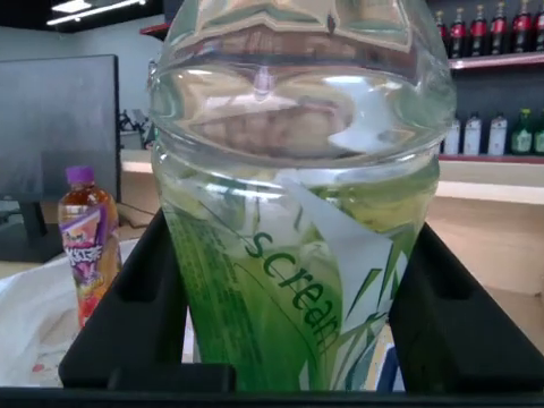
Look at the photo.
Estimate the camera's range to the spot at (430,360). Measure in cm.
7.8 cm

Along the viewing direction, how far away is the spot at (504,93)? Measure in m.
1.721 m

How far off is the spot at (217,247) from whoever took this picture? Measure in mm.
77 mm

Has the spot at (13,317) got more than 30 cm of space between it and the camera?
yes

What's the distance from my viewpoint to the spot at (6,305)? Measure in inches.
17.2 in

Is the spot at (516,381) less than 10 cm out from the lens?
yes

